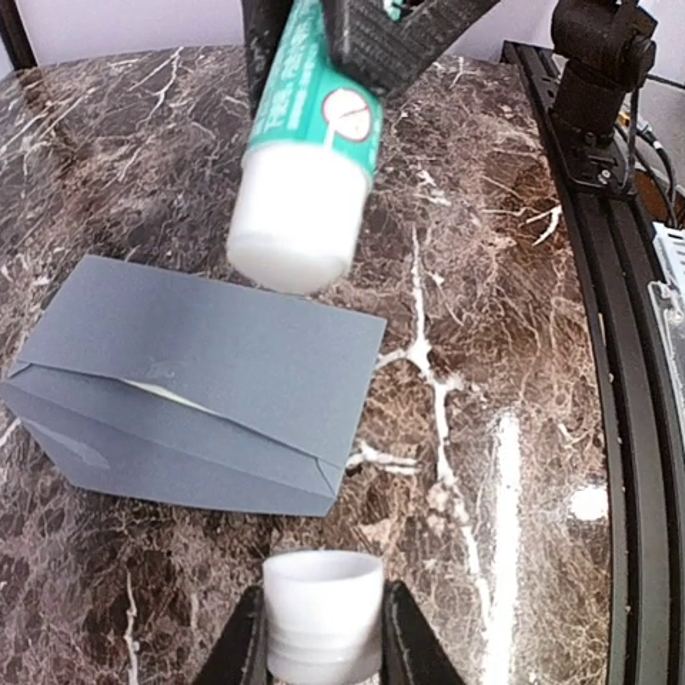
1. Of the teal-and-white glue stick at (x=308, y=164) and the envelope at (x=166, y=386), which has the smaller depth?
The teal-and-white glue stick
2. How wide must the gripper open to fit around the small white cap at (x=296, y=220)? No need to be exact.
2 centimetres
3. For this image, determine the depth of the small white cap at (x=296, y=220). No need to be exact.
7 centimetres
